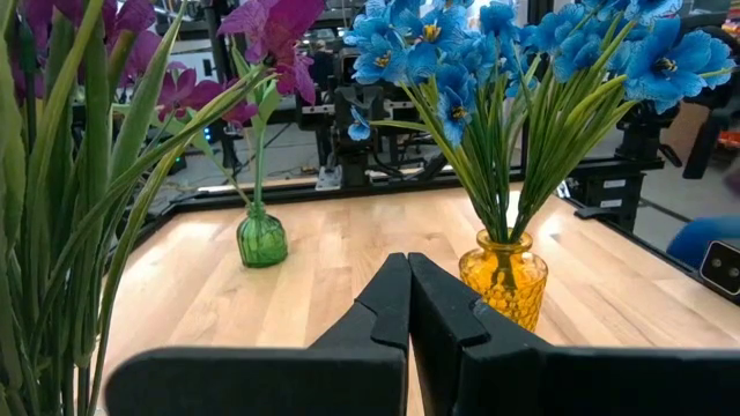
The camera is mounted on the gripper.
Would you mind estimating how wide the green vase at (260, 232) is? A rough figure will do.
Roughly 6 cm.

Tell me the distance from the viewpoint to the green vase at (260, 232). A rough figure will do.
Roughly 51 cm from the viewpoint.

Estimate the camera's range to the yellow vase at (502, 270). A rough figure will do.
Estimated at 30 cm.

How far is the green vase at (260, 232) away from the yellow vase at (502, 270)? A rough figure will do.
About 33 cm apart.

